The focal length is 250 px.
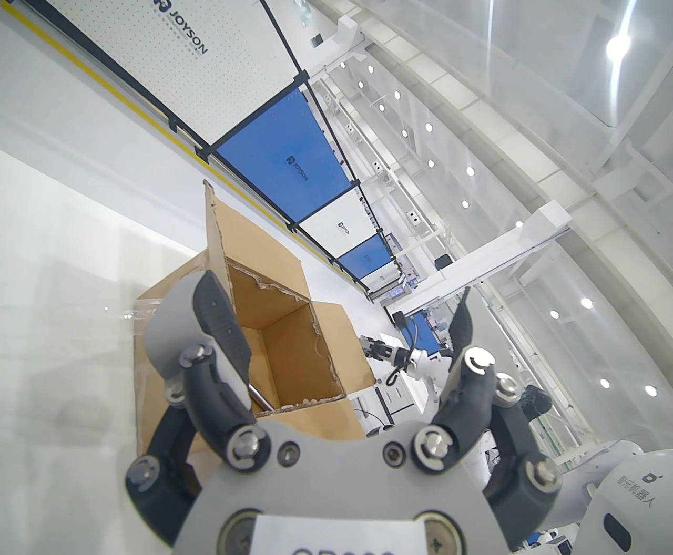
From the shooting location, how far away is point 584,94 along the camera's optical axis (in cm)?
351.1

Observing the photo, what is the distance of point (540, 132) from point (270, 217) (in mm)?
5386

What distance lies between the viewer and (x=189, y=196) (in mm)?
1776

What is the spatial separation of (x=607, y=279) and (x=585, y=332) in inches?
60.09

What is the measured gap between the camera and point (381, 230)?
14.521 ft

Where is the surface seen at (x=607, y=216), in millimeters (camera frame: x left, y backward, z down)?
(-4758, -4140, -1108)

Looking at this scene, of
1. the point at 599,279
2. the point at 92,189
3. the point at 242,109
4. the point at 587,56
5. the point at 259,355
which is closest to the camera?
the point at 259,355

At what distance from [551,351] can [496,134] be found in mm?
5321

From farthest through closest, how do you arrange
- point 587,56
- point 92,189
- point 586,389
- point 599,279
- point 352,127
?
point 352,127 > point 586,389 > point 599,279 > point 587,56 > point 92,189

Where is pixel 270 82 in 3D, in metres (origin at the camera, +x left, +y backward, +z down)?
(0.598, -2.019, -1.632)

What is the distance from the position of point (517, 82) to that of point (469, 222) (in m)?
3.27

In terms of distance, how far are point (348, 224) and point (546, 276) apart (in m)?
5.04

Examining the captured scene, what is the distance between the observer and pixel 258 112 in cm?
217.5

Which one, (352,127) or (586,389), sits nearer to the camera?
(586,389)

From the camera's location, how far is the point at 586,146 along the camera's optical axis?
3930mm

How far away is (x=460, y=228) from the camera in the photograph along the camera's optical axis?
6.90 meters

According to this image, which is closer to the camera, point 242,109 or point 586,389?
point 242,109

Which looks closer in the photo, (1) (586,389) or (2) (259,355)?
(2) (259,355)

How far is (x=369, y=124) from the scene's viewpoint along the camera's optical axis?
7.43 metres

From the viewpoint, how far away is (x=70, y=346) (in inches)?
11.12

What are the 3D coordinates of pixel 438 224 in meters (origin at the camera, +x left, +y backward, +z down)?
(-2.782, -7.186, -1.548)

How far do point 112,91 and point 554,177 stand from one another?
6.44m

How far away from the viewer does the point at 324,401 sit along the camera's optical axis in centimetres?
42.9
